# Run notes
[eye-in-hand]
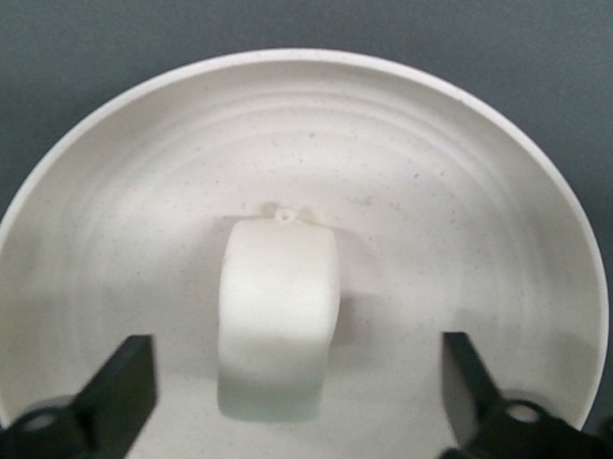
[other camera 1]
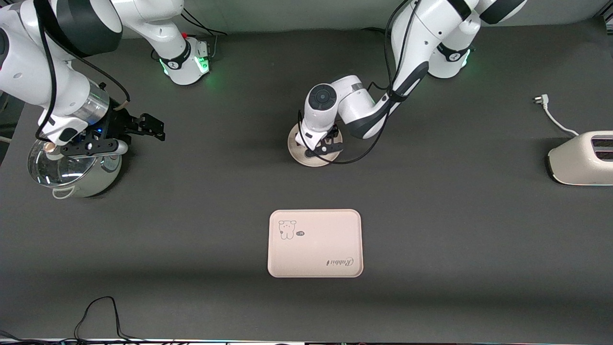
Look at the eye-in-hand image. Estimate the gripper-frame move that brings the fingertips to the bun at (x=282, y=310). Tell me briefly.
0.2 inches left, 0.9 inches up and 0.4 inches back.
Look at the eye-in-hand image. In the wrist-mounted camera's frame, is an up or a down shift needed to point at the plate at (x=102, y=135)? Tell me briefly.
Up.
